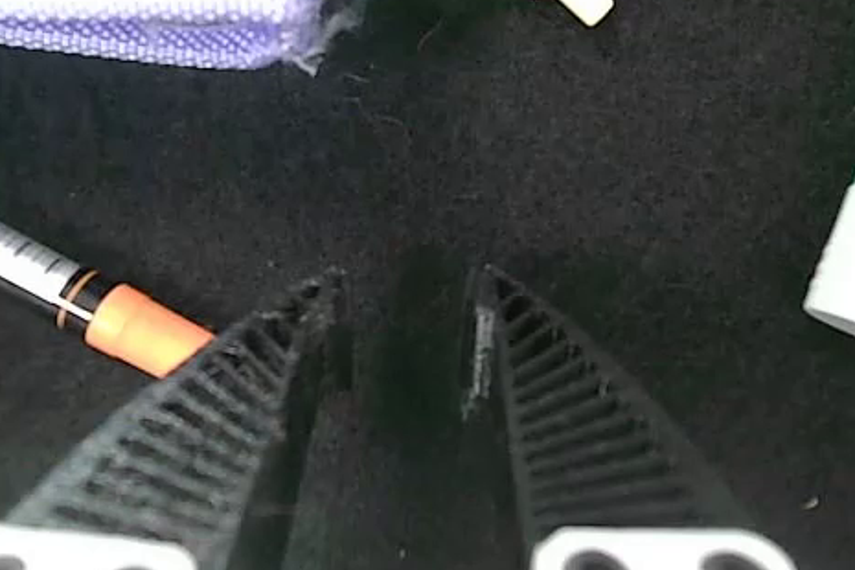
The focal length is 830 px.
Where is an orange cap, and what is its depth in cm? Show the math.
Location: (133, 330)
Endpoints: (133, 365), (162, 306)
Apparent size = sqrt((162 - 133)^2 + (365 - 306)^2) = 66 px
Actual size: about 1.0 cm
Distance = focal length * actual size / apparent size = 830 * 1.0 / 66 = 12.6 cm
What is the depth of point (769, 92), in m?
0.14
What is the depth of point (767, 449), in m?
0.14
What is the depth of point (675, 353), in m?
0.14
